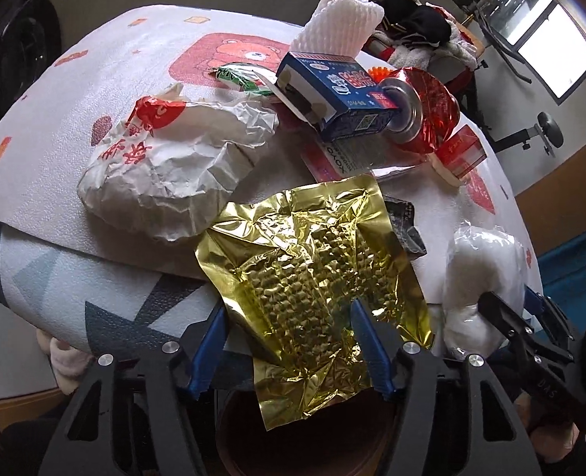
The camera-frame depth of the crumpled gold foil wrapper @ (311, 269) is 12.2 cm.
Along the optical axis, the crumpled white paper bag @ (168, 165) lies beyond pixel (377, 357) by 3.2 cm.
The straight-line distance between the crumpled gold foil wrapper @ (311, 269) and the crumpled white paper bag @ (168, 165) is 9.4 cm.
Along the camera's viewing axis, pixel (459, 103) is 97.8 cm out.
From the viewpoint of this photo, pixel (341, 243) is 13.2 cm away.
